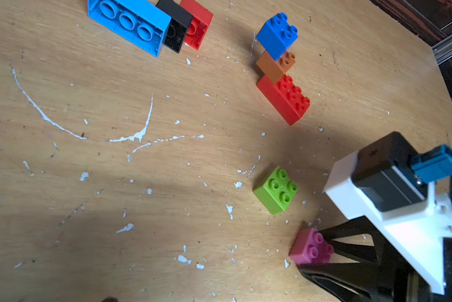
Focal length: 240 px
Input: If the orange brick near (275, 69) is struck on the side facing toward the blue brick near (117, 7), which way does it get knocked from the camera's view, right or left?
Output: right
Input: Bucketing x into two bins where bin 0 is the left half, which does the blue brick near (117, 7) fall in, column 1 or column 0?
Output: column 0
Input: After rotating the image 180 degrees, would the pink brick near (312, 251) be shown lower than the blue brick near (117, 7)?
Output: no
